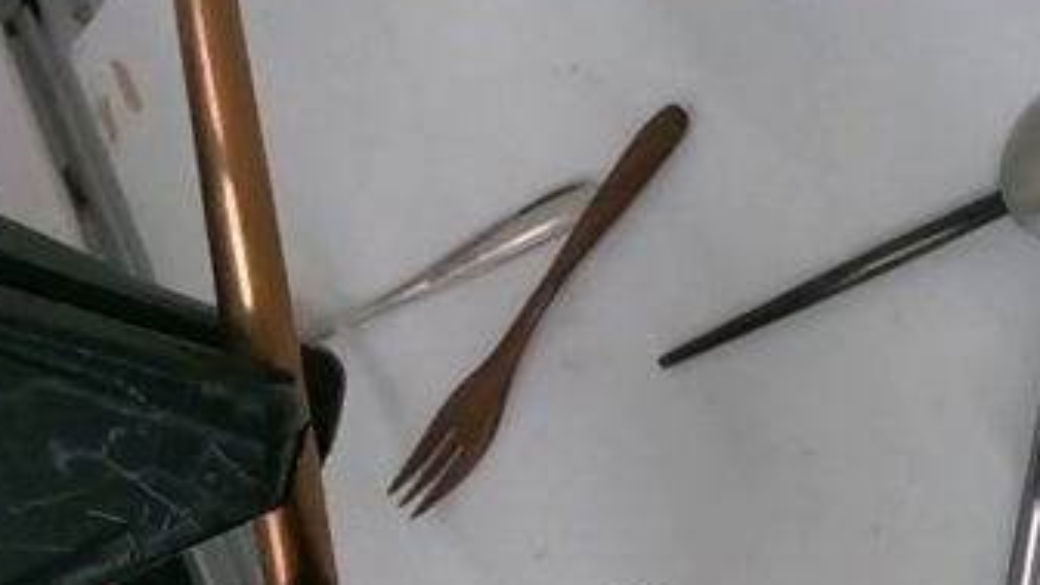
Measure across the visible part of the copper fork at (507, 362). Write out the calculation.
Real size ≈ 16.7 cm
Endpoints: (410, 509), (679, 105)
Size in pixels = √((679 − 410)² + (509 − 105)²) = 485 px
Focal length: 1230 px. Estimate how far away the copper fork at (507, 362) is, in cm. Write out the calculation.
Depth = focal length × real size ÷ size in pixels = 1230 × 16.7 ÷ 485 = 42.4 cm
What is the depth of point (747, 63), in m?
0.36
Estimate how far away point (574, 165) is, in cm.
40.1
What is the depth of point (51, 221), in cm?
56.6
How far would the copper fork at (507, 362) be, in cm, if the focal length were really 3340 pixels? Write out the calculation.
Depth = focal length × real size ÷ size in pixels = 3340 × 16.7 ÷ 485 = 115.0 cm
